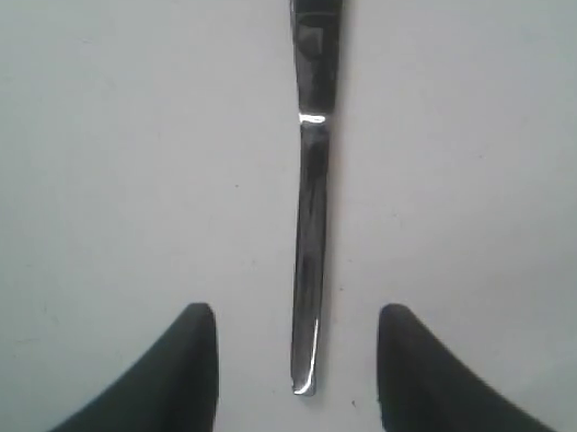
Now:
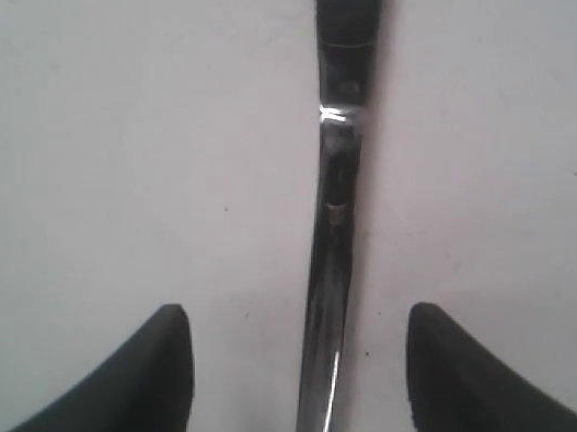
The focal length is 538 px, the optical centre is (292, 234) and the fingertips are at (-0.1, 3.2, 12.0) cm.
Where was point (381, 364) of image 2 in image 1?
[354, 297]
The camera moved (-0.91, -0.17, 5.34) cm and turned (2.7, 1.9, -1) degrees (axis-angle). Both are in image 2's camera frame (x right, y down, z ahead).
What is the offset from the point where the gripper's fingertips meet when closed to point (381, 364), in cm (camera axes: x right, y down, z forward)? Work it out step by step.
Same point in image 1: (354, 297)
Lens distortion: small
With the camera's turn undone = (354, 297) rotated by (-2.7, -1.9, 1) degrees = (335, 324)
Parallax in x = 335 − 381 = -46 px
Pixels from centre = 335 − 292 = 43 px
Depth = (focal length × move right − pixels from centre × move ahead) ÷ parallax = (538 × (-0.91) − 43 × 5.34) ÷ (-46) = (-489.58 − 229.62) ÷ (-46) = -719.2 ÷ (-46) = 15.6 cm
Right of the camera = (x − centre x) × depth ÷ focal length = (381 − 292) × 15.6 ÷ 538 = 2.6 cm
Down from the camera = (y − centre y) × depth ÷ focal length = (364 − 234) × 15.6 ÷ 538 = 3.8 cm
From the fingertips = (right, down, depth) − fingertips = (2.6, 3.8, 15.6) − (-0.1, 3.2, 12.0) = (2.7, 0.6, 3.6) cm
Would closing now pinch that exact spot? no
